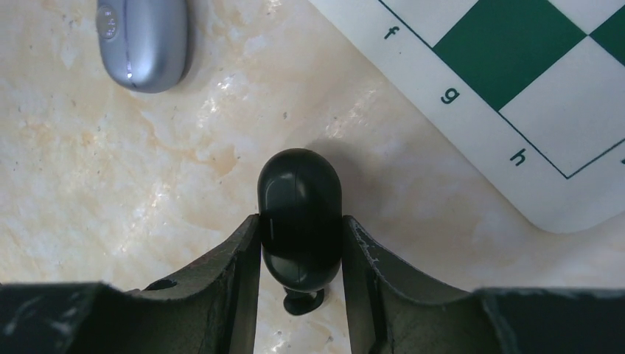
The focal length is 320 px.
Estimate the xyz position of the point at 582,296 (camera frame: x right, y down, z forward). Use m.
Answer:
(0.029, 0.012, 0.033)

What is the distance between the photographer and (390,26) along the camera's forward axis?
136 millimetres

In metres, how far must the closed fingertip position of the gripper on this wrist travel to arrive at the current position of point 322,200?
0.022

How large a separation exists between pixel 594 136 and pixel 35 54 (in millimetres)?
324

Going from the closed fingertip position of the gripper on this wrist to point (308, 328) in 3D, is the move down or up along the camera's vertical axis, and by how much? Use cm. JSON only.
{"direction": "down", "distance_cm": 6.6}

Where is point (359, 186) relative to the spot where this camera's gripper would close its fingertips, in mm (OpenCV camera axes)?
(27, -17, 7)

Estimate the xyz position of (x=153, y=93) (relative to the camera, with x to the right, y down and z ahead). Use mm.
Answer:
(-87, -47, 173)

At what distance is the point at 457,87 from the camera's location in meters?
0.132

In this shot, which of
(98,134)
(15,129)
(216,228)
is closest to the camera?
(216,228)

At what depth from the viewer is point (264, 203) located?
0.137 meters

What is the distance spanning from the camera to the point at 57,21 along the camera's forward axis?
20.6 centimetres

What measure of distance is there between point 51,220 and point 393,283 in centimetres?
29.0

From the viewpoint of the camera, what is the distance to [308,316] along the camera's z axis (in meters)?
0.183

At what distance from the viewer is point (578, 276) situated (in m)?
0.131

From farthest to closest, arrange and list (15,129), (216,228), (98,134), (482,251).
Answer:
(15,129)
(98,134)
(216,228)
(482,251)

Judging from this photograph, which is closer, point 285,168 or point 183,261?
point 285,168

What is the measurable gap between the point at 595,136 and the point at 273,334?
189 mm

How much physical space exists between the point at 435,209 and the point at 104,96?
212mm

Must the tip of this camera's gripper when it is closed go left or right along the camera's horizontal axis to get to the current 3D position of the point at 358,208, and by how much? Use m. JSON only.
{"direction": "right", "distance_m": 0.027}

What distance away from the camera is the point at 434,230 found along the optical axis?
0.148 m

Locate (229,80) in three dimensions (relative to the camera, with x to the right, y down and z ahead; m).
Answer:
(-0.044, -0.053, 0.170)

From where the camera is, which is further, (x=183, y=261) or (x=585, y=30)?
(x=183, y=261)

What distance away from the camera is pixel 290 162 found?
0.437ft

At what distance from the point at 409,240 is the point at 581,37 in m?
0.103

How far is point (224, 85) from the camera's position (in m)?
0.172

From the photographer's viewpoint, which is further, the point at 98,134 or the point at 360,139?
the point at 98,134

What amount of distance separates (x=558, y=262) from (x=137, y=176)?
0.235 metres
